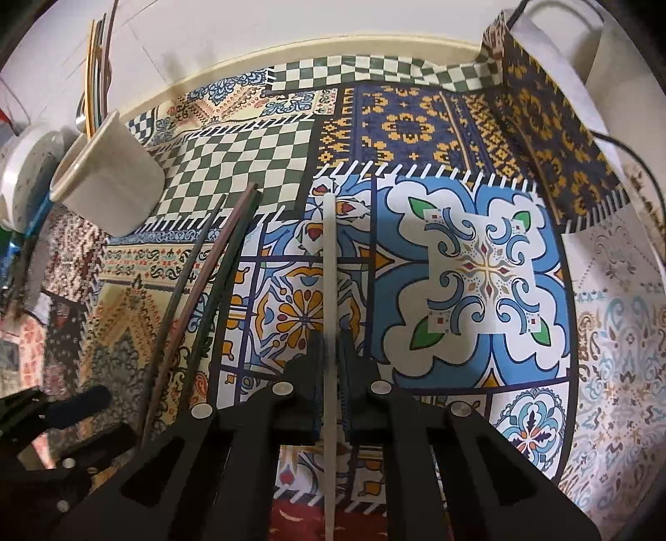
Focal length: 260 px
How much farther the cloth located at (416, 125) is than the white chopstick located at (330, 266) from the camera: 0.035m.
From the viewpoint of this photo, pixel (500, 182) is 0.140m away.
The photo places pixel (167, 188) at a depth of 0.191m.
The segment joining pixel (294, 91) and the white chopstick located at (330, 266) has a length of 0.198m.
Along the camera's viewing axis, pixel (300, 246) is 0.144m out.
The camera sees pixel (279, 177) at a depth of 0.166m.
